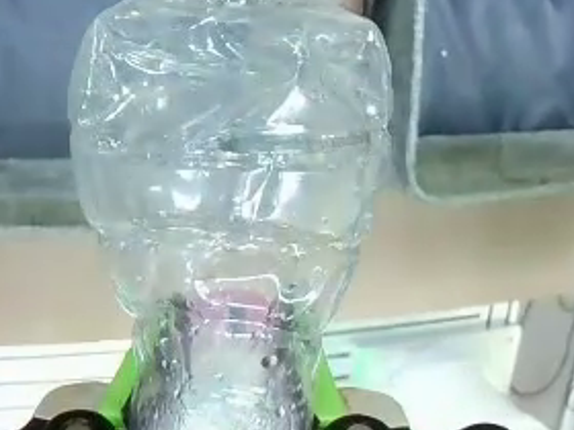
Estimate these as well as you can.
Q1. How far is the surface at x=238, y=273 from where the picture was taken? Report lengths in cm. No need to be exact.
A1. 12 cm

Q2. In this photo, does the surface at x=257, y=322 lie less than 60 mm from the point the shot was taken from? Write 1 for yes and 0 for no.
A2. 0

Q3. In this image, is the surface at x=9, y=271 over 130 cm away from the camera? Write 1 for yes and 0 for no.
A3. 0

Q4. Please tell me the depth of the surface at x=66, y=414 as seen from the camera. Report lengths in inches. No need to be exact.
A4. 5 in

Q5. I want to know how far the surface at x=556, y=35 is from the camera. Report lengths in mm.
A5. 628 mm

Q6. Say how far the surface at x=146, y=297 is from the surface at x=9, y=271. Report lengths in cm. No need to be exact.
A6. 47 cm

